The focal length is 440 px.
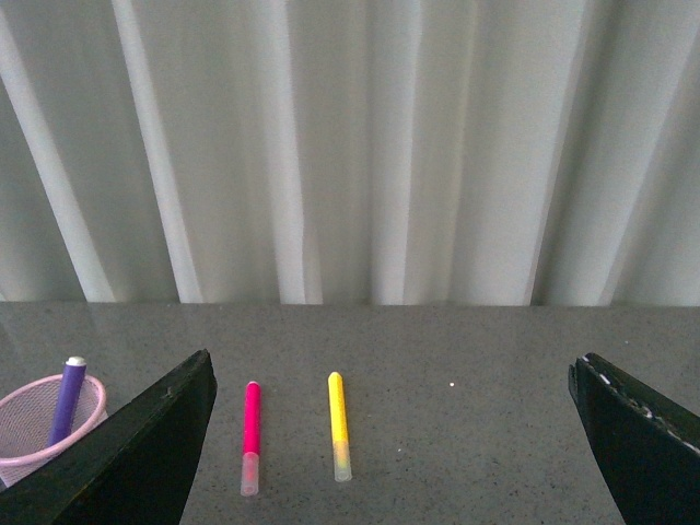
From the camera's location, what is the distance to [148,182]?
60.7 centimetres

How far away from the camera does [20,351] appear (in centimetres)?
56.1

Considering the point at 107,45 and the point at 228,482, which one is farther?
the point at 107,45

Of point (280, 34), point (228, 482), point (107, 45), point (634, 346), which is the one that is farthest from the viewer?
point (634, 346)

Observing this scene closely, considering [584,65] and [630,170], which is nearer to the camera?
[584,65]

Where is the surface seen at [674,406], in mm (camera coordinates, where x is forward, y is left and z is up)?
(78, -58, -25)

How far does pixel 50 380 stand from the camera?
379 millimetres

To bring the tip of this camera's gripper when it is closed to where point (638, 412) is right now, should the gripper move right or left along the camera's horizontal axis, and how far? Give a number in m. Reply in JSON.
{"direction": "right", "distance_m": 0.044}

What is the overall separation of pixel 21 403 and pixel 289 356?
0.273m

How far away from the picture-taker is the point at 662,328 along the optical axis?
0.593 metres

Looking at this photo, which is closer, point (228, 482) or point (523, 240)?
point (228, 482)

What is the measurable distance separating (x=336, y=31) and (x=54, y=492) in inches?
20.77

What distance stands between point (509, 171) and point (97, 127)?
533 millimetres

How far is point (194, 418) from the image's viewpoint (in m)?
0.090

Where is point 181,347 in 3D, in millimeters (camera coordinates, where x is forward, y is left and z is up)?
(565, 221, -103)

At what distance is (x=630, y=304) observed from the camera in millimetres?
671

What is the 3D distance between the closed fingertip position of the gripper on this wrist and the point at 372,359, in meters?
0.451

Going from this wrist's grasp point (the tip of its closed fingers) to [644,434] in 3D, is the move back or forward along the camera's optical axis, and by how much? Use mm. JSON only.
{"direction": "back", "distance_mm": 24}

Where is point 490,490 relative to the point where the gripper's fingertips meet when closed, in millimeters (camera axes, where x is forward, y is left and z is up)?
(286, -117, -177)

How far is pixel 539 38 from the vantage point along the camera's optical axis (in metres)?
0.477

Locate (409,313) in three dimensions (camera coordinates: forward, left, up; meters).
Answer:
(0.633, -0.086, -0.066)

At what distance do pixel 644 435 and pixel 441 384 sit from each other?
0.441m

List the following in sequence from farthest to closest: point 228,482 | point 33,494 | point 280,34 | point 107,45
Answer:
point 107,45, point 280,34, point 228,482, point 33,494

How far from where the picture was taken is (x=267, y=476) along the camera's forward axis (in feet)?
1.311

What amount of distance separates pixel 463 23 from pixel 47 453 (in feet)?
1.855

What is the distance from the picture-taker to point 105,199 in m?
0.597

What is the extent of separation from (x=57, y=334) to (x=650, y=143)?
797 millimetres
